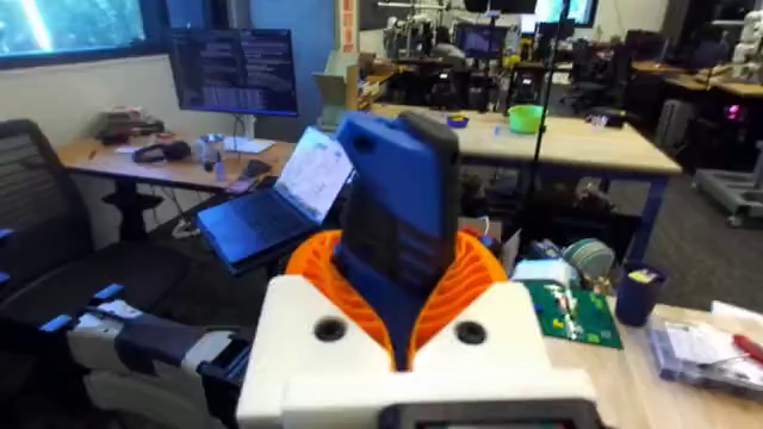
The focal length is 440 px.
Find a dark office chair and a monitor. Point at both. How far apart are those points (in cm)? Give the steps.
Dark office chair: pixel (30, 215), depth ≈ 161.1 cm
Monitor: pixel (235, 69), depth ≈ 196.2 cm
Gap in the image plane ≈ 91.1 cm
Depth gap = 196.2 - 161.1 = 35.1 cm
Straight-line distance = √(gap in the image plane² + depth gap²) = √(91.1² + 35.1²) = 97.6 cm
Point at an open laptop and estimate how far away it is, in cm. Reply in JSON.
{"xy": [287, 197], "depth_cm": 126.3}
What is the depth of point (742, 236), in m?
3.320
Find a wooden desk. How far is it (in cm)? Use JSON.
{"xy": [168, 161], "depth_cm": 189.9}
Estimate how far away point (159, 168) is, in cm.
180.7
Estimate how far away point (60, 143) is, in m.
2.103
